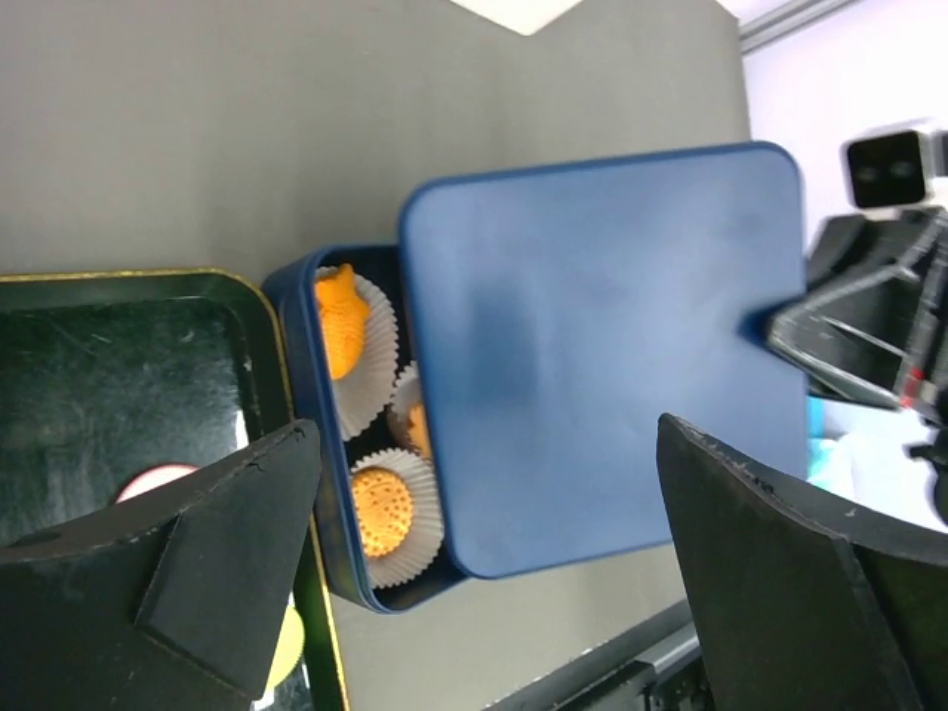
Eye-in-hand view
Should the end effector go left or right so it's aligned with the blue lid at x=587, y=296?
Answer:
right
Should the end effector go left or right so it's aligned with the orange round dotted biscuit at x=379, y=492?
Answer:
left
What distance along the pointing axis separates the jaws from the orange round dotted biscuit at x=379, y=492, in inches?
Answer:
2.8 in
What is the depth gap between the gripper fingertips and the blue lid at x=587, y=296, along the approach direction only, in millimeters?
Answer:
98 mm
